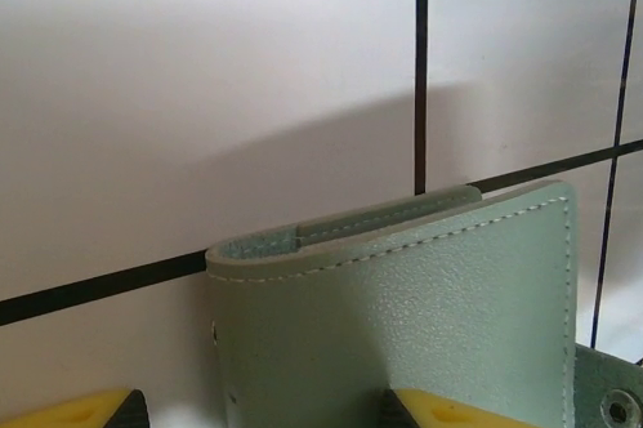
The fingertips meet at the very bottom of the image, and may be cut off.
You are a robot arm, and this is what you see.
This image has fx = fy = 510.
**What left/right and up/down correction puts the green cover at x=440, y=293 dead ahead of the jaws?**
1.3 in right, then 0.8 in up

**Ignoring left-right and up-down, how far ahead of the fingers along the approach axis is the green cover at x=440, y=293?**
0.4 in

